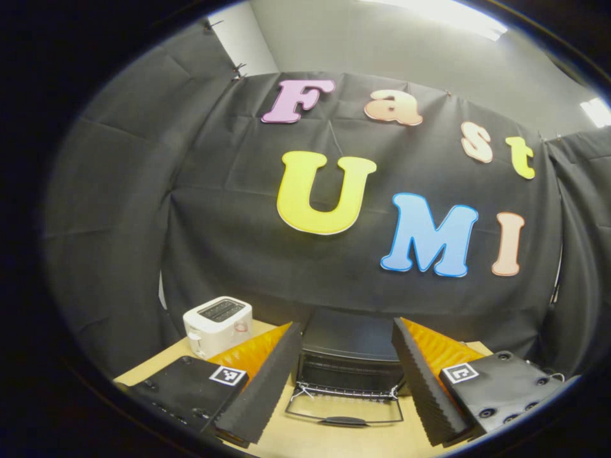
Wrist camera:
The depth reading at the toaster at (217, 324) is 0.45 metres.
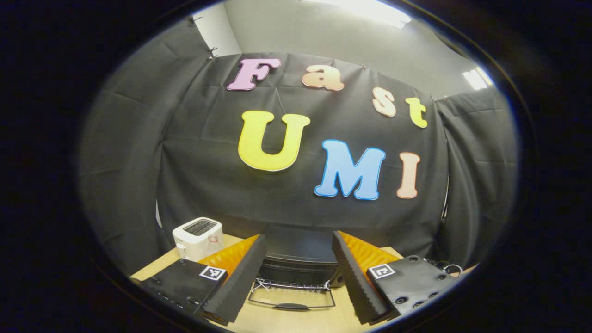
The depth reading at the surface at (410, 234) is 0.71 metres.
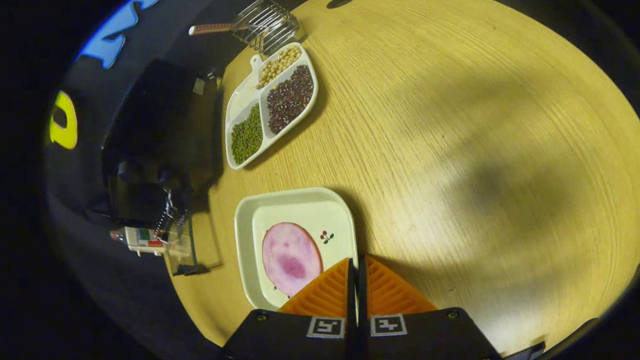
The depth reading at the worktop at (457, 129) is 0.11 metres.
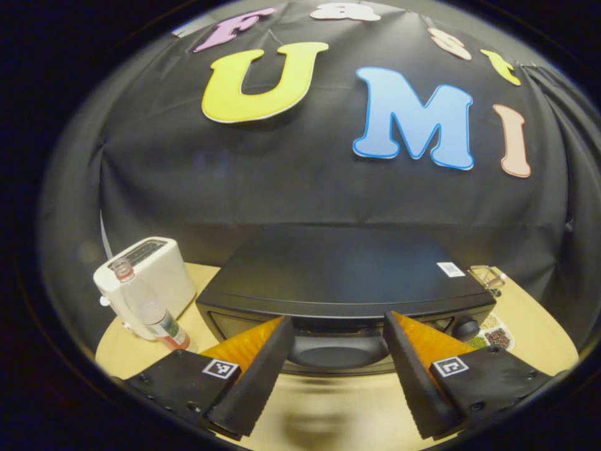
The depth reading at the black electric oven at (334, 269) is 0.24 metres.
